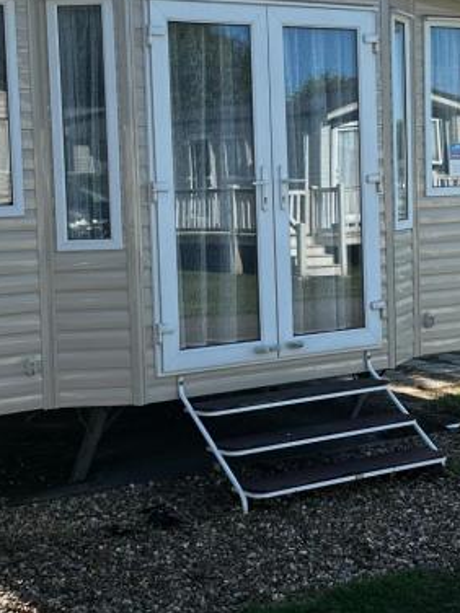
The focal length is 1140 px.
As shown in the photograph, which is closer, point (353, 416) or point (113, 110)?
point (113, 110)

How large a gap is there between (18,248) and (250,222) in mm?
1246

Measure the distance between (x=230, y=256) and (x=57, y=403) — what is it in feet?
3.87

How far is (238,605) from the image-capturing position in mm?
4355

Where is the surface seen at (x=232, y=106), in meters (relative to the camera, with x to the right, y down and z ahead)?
(0.01, -1.06, 5.97)

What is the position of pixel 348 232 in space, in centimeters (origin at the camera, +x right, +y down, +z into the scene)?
(67, -42, 640)

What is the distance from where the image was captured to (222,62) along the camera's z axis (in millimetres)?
5939

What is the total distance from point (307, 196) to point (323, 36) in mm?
885

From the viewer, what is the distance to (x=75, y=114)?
5.69m

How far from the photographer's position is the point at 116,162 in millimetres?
5701

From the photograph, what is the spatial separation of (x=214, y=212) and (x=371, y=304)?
112cm

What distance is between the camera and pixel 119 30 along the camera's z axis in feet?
18.4

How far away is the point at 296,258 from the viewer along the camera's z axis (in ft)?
20.4

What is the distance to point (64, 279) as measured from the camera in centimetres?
573

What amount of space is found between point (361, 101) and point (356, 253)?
0.85 m

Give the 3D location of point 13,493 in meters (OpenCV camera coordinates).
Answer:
(-1.13, 0.98, 6.02)

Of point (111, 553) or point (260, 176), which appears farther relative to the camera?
point (260, 176)

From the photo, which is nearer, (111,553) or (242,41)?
(111,553)

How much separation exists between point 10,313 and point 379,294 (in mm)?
2116

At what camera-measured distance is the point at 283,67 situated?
606 cm

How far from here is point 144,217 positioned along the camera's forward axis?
226 inches
